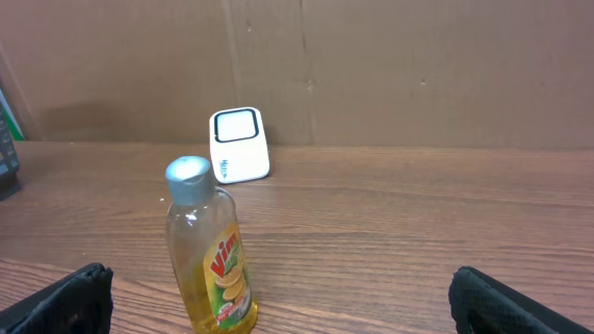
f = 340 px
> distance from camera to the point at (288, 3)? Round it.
56 cm from the camera.
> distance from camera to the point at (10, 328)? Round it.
6 cm from the camera.
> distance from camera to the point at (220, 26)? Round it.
60 cm from the camera.
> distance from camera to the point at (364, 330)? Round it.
29 cm from the camera.
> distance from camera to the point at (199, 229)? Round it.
23 cm from the camera.
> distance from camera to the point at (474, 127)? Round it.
57 cm from the camera.
